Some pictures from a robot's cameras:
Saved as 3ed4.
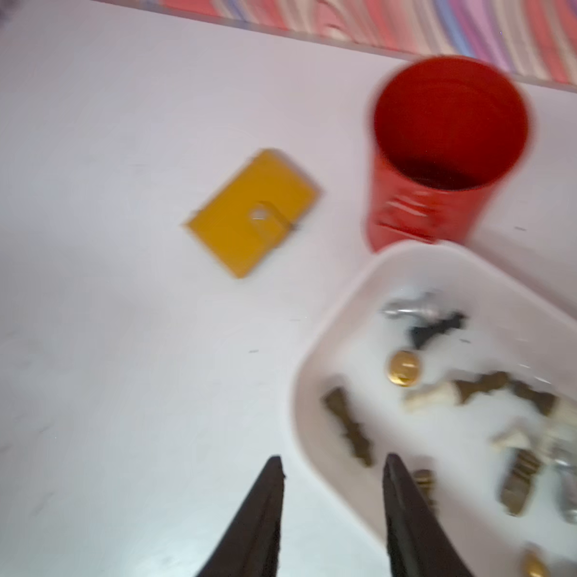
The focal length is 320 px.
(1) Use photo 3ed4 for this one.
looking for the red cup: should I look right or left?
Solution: right
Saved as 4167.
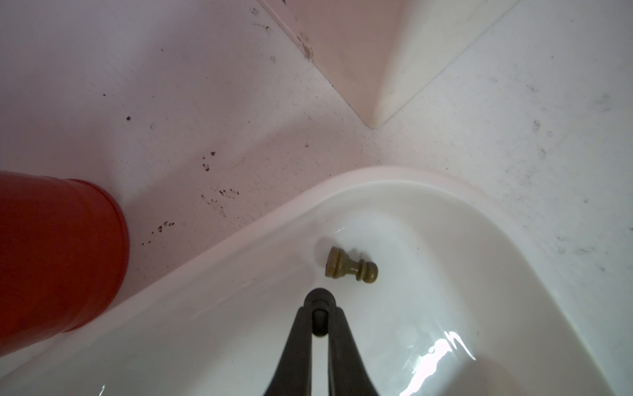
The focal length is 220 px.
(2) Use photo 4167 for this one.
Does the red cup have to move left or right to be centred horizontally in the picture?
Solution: right
